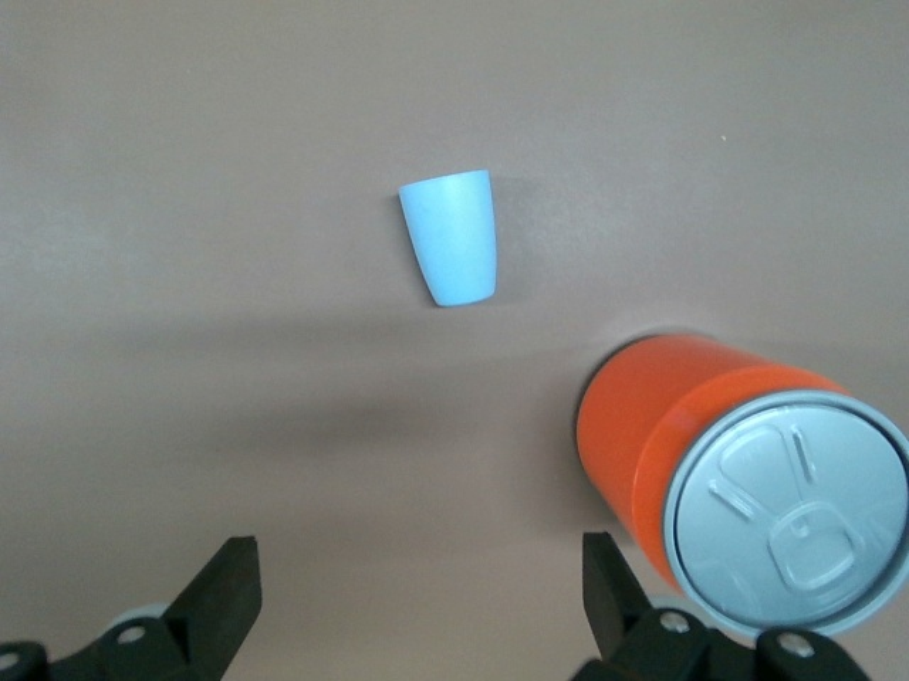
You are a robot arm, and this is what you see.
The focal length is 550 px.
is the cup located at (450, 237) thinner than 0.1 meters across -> Yes
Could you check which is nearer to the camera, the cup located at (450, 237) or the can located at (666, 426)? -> can
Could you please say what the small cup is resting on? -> The small cup is resting on a plain, greyish surface.
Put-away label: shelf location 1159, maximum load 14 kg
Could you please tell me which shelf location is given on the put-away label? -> The shelf location given is 1159.
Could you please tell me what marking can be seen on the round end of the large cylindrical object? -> It has a raised design that looks like the pull tab of a drink can.
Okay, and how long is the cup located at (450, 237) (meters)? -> 0.107
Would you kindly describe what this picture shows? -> A small light blue cup and an orange can with a pale blue-grey lid are on a plain greyish surface, with black gripper fingers at the bottom edge.
